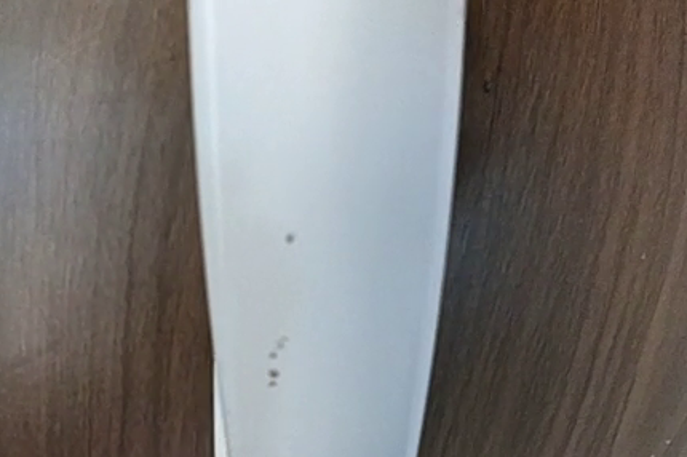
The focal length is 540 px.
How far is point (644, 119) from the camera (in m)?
0.11
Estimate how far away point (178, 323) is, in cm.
11.3
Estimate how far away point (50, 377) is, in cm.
11.3
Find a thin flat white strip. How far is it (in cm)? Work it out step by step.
Position in the image: (328, 202)
Endpoints: (205, 264), (444, 264)
Apparent size = 444 - 205 = 239 px
Real size ≈ 2.8 cm
Depth = focal length × real size / apparent size = 540 × 2.8 / 239 = 6.3 cm
